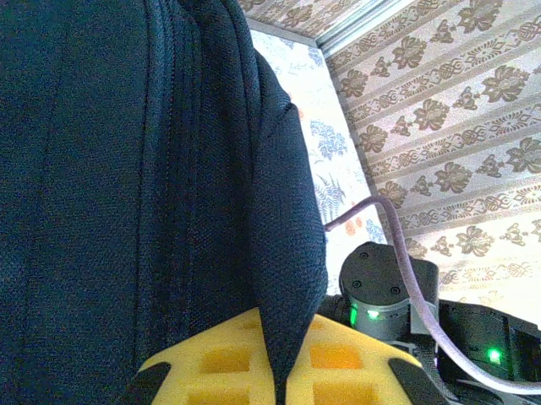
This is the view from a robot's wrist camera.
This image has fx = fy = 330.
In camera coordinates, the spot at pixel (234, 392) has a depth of 6 cm.
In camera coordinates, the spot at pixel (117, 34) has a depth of 11 cm.
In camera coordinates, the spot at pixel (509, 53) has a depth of 59 cm.
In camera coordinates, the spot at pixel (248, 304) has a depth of 10 cm.
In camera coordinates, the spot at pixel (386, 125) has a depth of 75 cm.
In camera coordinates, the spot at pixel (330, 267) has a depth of 57 cm.
